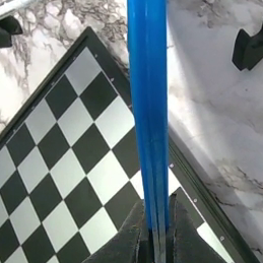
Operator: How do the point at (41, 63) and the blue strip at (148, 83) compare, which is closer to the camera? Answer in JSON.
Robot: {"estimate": "blue strip at (148, 83)"}
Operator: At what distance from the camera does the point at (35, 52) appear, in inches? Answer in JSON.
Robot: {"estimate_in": 19}
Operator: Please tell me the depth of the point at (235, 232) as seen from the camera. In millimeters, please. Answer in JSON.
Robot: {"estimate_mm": 277}
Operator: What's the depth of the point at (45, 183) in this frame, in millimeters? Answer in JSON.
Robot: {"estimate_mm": 404}
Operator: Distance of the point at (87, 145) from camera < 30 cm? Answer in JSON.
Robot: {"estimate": false}
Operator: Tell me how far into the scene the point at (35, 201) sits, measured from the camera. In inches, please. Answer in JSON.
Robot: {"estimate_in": 16}
